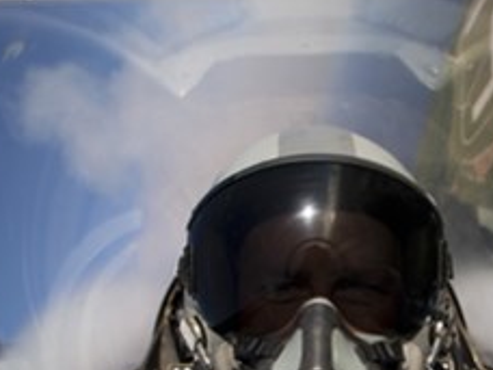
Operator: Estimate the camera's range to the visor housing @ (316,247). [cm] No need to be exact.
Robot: 96 centimetres.
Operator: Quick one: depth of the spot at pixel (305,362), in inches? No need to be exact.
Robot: 36 inches.
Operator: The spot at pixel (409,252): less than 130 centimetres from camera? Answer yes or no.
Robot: Yes.
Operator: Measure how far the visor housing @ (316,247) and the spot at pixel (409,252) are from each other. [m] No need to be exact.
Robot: 0.10 metres.
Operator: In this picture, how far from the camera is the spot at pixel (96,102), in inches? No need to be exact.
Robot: 52 inches.
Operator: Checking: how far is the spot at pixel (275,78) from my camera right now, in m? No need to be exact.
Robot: 1.31 metres.
